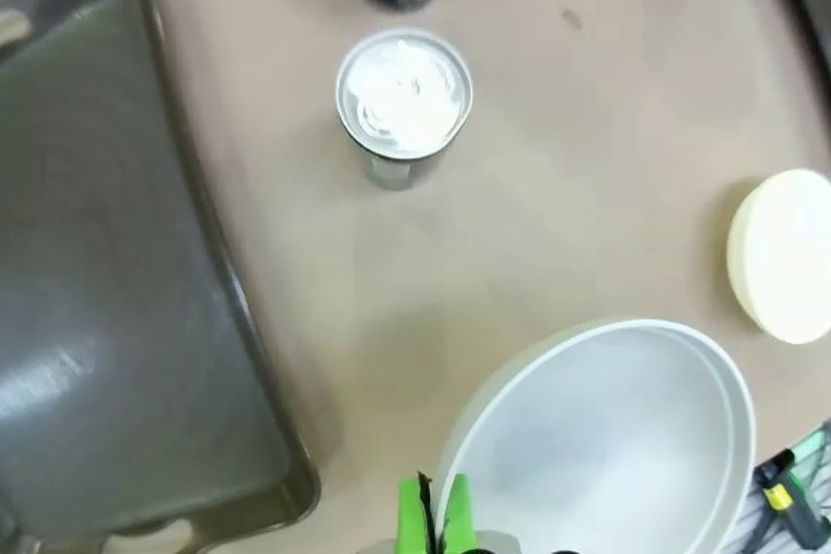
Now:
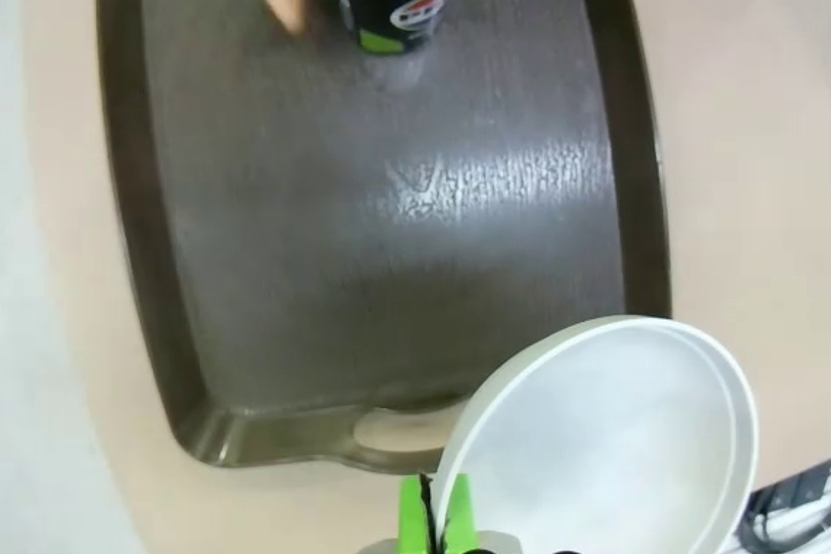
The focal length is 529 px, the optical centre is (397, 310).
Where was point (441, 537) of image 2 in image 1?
on the gripper
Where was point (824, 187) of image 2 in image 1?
[570, 195]
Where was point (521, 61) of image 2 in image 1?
[92, 212]
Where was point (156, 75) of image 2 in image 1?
out of view
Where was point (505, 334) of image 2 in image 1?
[157, 461]
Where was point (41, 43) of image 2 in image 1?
out of view
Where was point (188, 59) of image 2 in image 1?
out of view
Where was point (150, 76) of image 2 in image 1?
out of view
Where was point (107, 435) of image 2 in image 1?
out of view
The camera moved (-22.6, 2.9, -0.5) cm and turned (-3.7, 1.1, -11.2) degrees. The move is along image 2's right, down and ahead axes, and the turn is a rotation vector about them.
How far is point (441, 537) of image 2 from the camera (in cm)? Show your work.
Same point in image 1: it moves with the camera, so can't triangulate
Depth ≈ 12.7 cm
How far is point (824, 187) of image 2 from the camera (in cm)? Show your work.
Same point in image 1: (570, 195)
Lens distortion: too large to triangulate
Depth ≈ 31.8 cm
